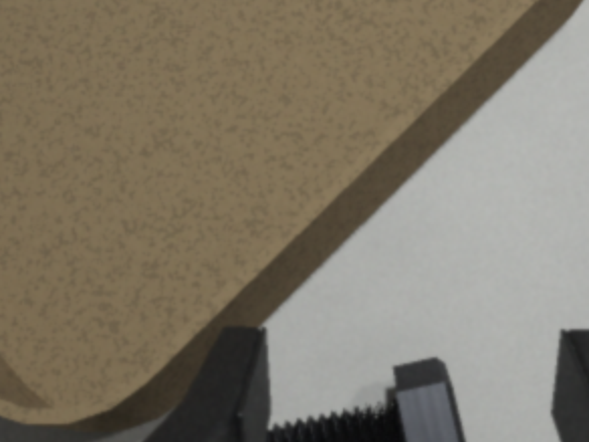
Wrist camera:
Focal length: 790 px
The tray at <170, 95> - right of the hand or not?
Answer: no
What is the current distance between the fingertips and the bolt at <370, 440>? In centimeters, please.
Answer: That's about 4.4 centimeters.
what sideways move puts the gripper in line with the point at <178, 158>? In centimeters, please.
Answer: Roughly 5.7 centimeters to the left for the point at <178, 158>.
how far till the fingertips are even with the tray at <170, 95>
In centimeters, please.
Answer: 9.8 centimeters ahead.
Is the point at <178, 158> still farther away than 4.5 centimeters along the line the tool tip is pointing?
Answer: yes
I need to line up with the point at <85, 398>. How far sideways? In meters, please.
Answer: From here, 0.075 meters to the left.
